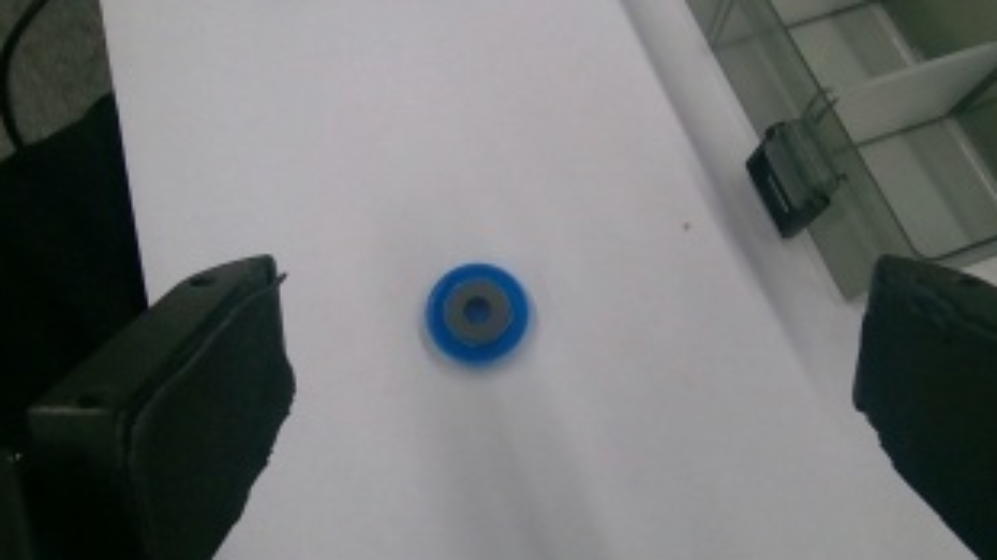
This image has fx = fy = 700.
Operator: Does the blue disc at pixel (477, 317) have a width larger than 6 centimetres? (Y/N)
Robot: N
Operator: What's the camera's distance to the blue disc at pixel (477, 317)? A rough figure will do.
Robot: approx. 8 inches
